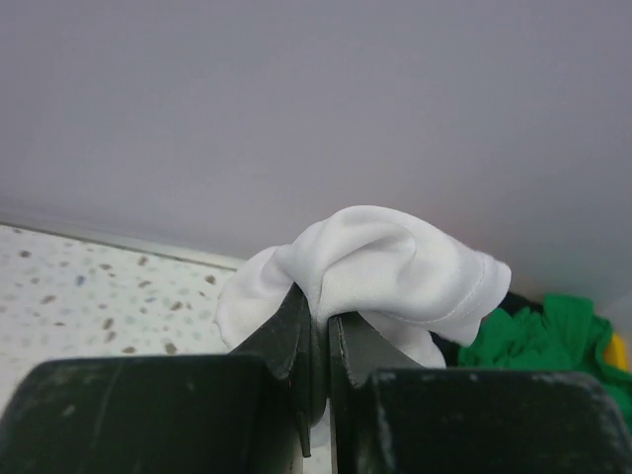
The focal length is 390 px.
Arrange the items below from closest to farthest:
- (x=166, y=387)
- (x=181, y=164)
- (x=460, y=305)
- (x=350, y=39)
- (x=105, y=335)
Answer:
(x=166, y=387) < (x=460, y=305) < (x=350, y=39) < (x=181, y=164) < (x=105, y=335)

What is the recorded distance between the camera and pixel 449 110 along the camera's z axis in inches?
15.34

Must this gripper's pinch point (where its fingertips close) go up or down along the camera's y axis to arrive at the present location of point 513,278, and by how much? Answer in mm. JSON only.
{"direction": "down", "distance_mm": 37}

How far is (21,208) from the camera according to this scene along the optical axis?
71.0cm

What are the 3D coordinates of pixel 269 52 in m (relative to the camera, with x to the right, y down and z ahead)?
(-0.054, -0.187, 0.380)

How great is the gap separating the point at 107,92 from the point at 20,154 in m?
0.247

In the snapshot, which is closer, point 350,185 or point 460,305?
point 460,305

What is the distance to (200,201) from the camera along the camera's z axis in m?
0.590

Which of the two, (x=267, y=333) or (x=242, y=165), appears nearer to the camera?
(x=267, y=333)

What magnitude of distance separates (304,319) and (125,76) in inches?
17.76

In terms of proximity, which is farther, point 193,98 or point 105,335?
point 105,335

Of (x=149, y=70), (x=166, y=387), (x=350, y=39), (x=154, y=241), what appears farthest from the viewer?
(x=154, y=241)

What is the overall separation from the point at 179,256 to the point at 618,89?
64.2cm

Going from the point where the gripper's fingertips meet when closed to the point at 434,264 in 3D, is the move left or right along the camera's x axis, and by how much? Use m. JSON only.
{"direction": "right", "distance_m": 0.037}

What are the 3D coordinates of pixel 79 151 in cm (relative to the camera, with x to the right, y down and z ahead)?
(-35.2, -13.2, 55.3)

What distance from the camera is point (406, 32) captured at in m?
0.339

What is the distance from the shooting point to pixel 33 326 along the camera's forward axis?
0.601 meters

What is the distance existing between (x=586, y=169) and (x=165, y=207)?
575 millimetres

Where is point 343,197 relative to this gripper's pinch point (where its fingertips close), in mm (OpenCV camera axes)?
(27, -78, 373)

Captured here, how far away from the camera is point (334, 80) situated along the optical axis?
39.0 cm

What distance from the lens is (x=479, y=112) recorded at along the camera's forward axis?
385 mm

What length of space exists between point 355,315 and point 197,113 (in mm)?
422

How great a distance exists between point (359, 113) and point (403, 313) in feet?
1.098

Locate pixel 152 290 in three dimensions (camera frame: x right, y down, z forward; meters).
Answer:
(-0.286, 0.080, 0.645)

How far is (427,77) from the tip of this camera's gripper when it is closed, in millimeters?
298

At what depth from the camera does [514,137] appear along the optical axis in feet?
1.312

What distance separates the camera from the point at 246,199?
566mm
